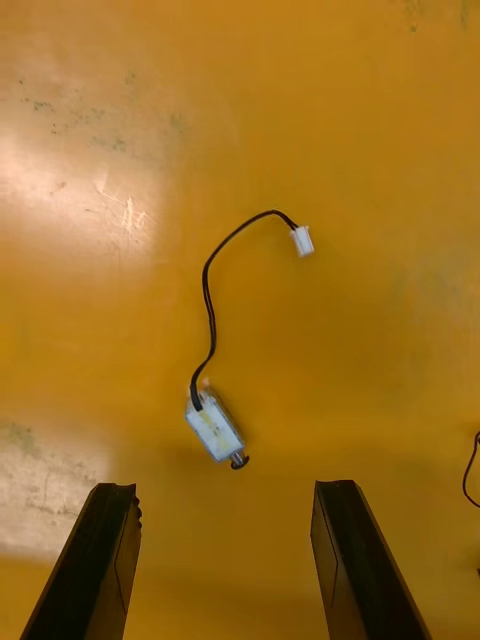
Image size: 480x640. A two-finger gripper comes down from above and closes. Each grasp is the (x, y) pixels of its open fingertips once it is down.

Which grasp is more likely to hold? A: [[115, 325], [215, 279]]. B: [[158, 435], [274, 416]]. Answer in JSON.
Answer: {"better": "B", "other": "misses"}

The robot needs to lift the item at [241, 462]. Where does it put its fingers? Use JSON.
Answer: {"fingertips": [[166, 440], [260, 393]]}

